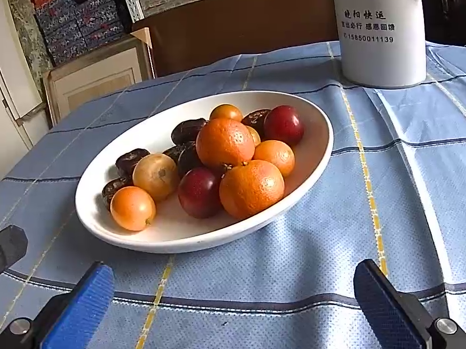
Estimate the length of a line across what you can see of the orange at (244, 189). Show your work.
Physical size ~ 4.6 cm
Edge pixels: (220, 201), (281, 174)
Size in the image = sqrt((281 - 220)**2 + (201 - 174)**2) = 67 px
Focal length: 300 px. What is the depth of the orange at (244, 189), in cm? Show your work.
Distance from the camera = focal length * physical size / size in the image = 300 * 4.6 / 67 = 20.6 cm
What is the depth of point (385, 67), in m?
0.36
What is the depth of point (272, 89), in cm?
46.3
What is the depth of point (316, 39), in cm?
108.6
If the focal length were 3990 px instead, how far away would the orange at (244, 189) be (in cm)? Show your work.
Distance from the camera = focal length * physical size / size in the image = 3990 * 4.6 / 67 = 273.9 cm
